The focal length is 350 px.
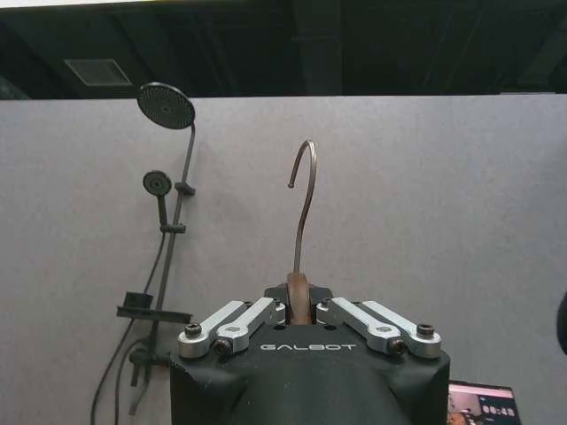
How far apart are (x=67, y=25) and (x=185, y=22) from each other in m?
1.038

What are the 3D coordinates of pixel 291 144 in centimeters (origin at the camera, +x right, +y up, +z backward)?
(5.7, 32.4, -160.8)

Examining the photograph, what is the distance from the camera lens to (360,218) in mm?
1456

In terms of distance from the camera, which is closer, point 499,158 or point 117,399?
point 117,399

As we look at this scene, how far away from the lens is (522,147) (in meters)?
1.452

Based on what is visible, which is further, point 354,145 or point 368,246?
point 354,145

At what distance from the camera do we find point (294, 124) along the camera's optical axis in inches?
64.70

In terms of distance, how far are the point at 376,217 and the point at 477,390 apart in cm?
69.1

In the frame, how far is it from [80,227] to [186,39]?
2657mm

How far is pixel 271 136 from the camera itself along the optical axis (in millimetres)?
1640

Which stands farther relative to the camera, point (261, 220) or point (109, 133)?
point (109, 133)

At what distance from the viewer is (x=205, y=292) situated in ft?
4.754

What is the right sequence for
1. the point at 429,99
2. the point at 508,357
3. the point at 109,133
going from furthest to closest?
the point at 109,133 > the point at 429,99 > the point at 508,357

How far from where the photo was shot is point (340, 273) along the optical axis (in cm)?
139.6

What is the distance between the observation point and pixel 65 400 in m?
1.385

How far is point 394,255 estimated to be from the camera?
54.59 inches

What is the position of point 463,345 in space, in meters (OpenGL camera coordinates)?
(0.669, -0.478, -1.249)

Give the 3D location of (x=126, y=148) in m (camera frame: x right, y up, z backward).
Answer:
(-0.773, 0.334, -1.742)

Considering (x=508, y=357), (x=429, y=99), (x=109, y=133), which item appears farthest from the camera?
(x=109, y=133)

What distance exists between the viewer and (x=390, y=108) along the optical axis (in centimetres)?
159.8

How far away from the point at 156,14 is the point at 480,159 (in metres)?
3.083

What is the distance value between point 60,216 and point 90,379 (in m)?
0.774

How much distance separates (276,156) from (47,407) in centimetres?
141.5
